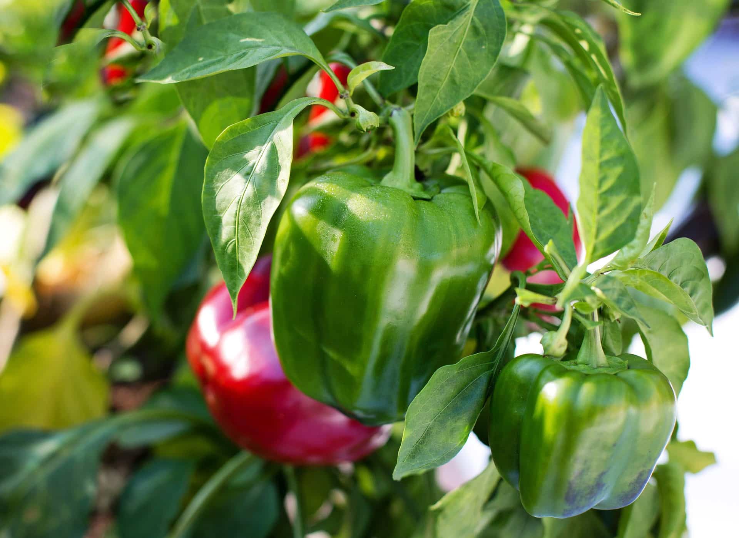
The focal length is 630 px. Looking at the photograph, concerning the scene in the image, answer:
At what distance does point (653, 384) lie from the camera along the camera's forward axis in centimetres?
26

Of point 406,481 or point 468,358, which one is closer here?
point 468,358

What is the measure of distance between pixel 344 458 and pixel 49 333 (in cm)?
54

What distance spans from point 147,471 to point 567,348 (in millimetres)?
543

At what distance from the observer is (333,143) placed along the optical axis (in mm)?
494

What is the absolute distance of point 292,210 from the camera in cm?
30

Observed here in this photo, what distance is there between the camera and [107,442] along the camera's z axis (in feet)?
2.14

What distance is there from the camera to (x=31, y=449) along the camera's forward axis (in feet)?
2.13

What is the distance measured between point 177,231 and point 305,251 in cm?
28

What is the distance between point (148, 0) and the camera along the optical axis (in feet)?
1.28

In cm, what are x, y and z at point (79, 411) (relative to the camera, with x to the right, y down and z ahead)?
(-37, 18, 80)

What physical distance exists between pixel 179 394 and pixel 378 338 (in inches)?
19.4

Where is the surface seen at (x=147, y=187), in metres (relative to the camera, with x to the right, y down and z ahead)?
(-0.19, -0.07, 0.53)

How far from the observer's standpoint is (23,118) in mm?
1165

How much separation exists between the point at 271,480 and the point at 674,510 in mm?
390

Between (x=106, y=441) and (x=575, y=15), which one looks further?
(x=106, y=441)

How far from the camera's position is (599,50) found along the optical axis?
362mm

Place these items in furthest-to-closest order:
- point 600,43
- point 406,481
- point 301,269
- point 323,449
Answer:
1. point 406,481
2. point 323,449
3. point 600,43
4. point 301,269

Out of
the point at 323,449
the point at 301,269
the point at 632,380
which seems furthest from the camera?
the point at 323,449

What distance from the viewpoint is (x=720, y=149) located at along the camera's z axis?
86 cm

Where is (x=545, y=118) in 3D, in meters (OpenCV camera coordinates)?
(0.17, -0.15, 0.62)

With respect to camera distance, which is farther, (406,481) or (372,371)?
(406,481)

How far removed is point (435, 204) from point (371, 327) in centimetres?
7
